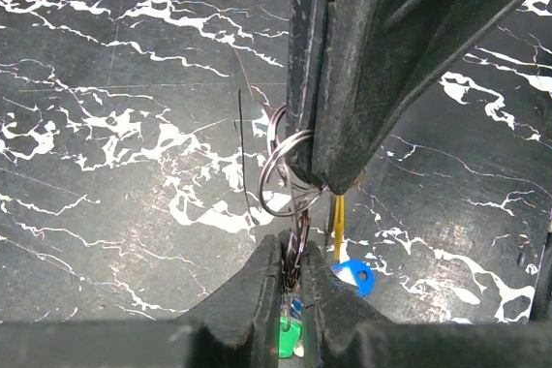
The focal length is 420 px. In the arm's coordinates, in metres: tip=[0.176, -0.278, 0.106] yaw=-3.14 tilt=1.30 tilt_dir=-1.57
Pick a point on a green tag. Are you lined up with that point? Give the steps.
Green tag: pixel (289, 335)
Spot straight below the gripper: (290, 246)
Error right in the image ~ -0.002 m
Error up in the image ~ -0.021 m
Image right, in the arm's axes = (cos(yaw), sin(yaw)) = (cos(-3.14), sin(-3.14)) = (-1.000, -0.002)
Image up, in the arm's axes = (-sin(yaw), cos(yaw)) = (0.002, -1.000)
Move = error right * image right + error up * image up = -0.002 * (-1.000, -0.002) + (-0.021) * (0.002, -1.000) = (0.002, 0.021) m
New position = tip + move = (0.176, -0.278) + (0.002, 0.021) = (0.178, -0.257) m
Distance to move = sqrt(0.002**2 + 0.021**2) = 0.021 m
Lined up (within 0.02 m)? 0.021 >= 0.02, so no
